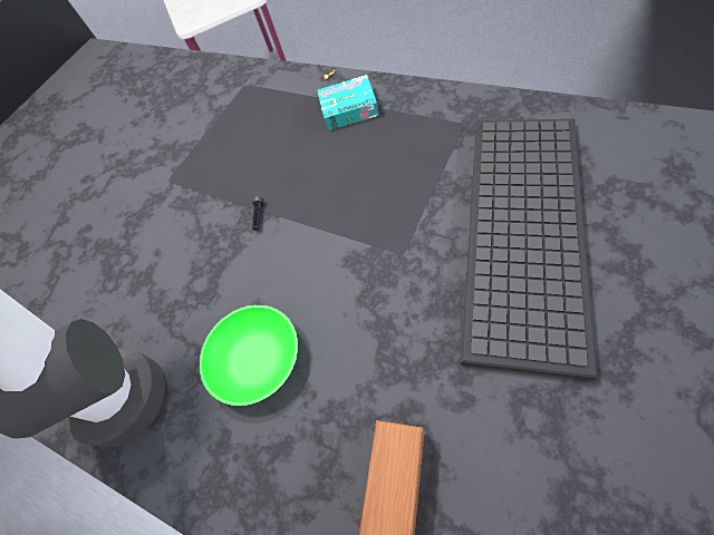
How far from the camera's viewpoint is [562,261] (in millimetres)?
473

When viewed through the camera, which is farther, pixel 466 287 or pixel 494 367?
pixel 466 287

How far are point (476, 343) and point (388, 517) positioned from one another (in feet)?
0.612

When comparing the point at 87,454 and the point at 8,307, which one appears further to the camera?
the point at 87,454

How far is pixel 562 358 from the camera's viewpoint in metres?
0.419

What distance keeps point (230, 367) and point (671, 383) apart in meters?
0.463

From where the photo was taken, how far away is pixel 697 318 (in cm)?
43.0

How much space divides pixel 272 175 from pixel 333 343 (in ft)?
0.965

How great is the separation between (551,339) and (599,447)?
106mm

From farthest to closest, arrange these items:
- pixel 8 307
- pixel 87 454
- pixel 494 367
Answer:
pixel 87 454, pixel 494 367, pixel 8 307

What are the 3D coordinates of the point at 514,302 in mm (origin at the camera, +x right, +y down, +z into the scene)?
(172, 38, 456)

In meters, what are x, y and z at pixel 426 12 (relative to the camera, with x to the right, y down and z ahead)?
(0.397, -1.451, 2.378)

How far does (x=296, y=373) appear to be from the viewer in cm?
48.0

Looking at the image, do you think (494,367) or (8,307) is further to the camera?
(494,367)

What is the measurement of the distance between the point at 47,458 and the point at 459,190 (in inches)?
68.39

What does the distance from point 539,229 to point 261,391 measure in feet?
1.222

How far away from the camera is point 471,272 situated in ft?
1.596

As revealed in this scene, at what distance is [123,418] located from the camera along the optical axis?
1.492 ft

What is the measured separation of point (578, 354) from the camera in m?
0.418

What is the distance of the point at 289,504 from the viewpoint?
0.415 metres

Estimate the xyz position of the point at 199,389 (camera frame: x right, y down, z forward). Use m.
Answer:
(-0.186, 0.144, 0.493)

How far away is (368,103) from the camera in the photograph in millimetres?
642

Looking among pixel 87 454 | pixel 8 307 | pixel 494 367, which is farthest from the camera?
pixel 87 454
